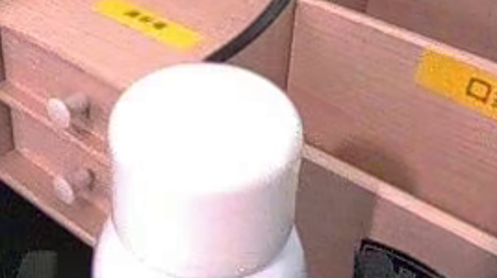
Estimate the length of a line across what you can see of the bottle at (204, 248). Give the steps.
Real span ≈ 4.0 cm
Edges: (96, 251), (300, 246)
Span in pixels = √((300 − 96)² + (251 − 246)²) = 204 px
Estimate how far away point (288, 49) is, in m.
0.269
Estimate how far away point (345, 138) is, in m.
0.269
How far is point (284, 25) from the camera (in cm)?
26.0
